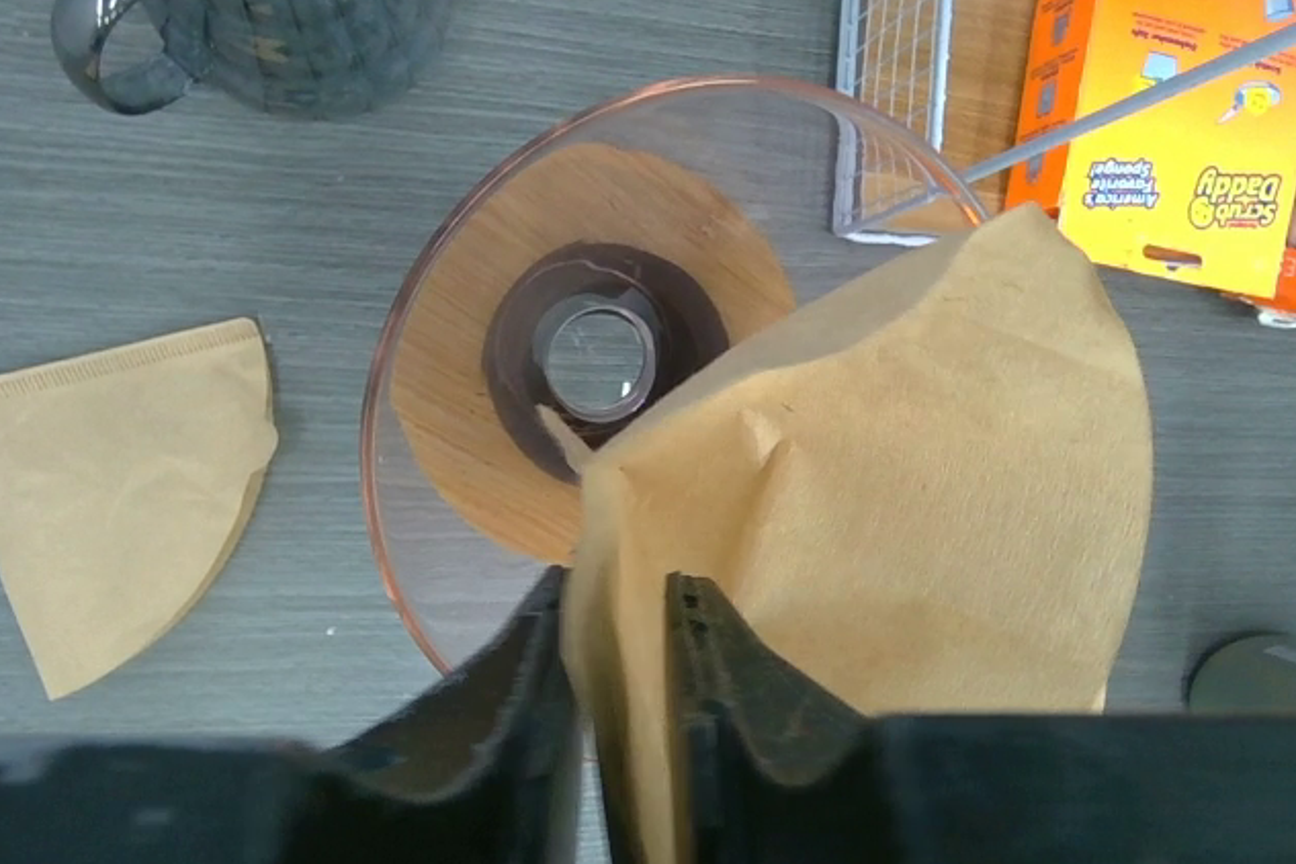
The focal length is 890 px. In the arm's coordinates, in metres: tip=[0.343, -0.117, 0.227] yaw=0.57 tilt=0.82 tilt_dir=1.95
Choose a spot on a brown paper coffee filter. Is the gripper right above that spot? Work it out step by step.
Brown paper coffee filter: pixel (887, 473)
Spot straight below the gripper: (577, 529)
Gap right in the picture ≈ 0.040 m
Gap up in the picture ≈ 0.020 m
Picture right, in the arm's axes = (cos(yaw), sin(yaw)) = (cos(0.57), sin(0.57)) = (0.842, 0.540)
Picture up, in the arm's axes = (-sin(yaw), cos(yaw)) = (-0.540, 0.842)
Move = gap right × picture right + gap up × picture up = 0.040 × (0.842, 0.540) + 0.020 × (-0.540, 0.842) = (0.023, 0.038) m
New position = tip + move = (0.343, -0.117) + (0.023, 0.038) = (0.366, -0.079) m
Length of the move = √(0.023² + 0.038²) = 0.044 m
Lined up (within 0.02 m)? 0.044 ≥ 0.02, so no
